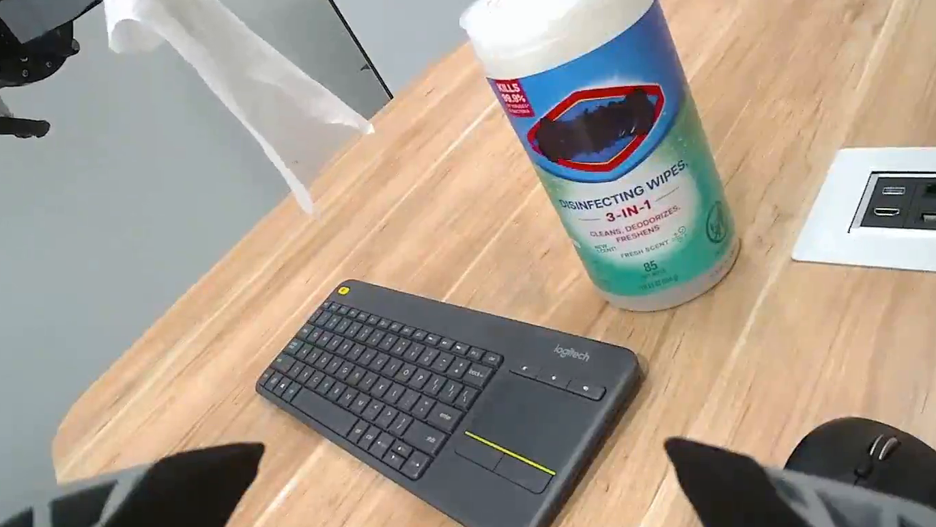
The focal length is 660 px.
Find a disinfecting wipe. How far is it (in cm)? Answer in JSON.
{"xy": [576, 50], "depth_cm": 33.6}
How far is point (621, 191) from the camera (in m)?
0.383
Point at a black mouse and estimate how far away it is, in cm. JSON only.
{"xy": [855, 450], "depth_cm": 27.0}
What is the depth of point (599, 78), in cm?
34.5
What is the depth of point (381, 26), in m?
2.179
